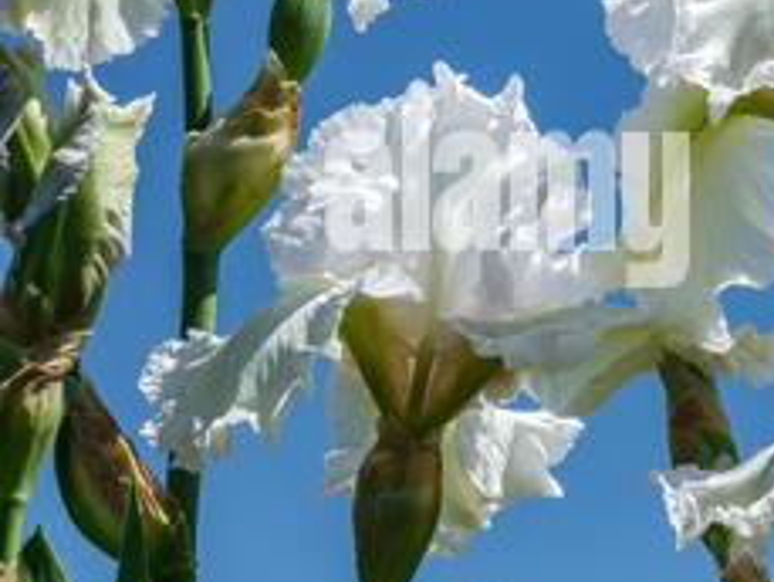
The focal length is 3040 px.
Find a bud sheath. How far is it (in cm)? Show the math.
Location: (238, 160)
Edges: (190, 248), (282, 76)
Apparent span = sqrt((282 - 190)^2 + (248 - 76)^2) = 195 px
True span ≈ 4.8 cm
Depth = focal length * true span / apparent span = 3040 * 4.8 / 195 = 74.8 cm
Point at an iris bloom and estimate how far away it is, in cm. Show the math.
Location: (400, 299)
Edges: (197, 468), (528, 116)
Apparent span = sqrt((528 - 197)^2 + (468 - 116)^2) = 483 px
True span ≈ 11.9 cm
Depth = focal length * true span / apparent span = 3040 * 11.9 / 483 = 74.9 cm
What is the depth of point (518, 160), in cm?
75.3
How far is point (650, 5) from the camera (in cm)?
80.1
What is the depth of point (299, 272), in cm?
74.6
